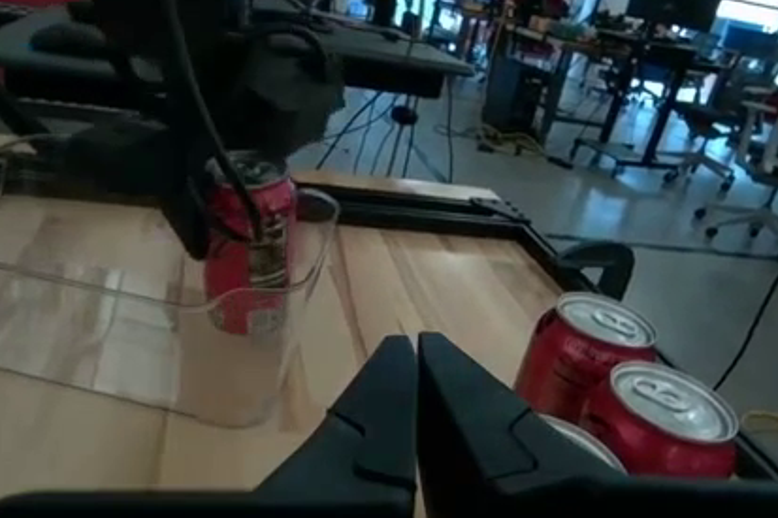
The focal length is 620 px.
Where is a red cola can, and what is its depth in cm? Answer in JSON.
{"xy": [245, 262], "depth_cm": 39.2}
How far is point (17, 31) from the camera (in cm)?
100.1
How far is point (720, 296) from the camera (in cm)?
290.3
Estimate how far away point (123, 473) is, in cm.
33.6
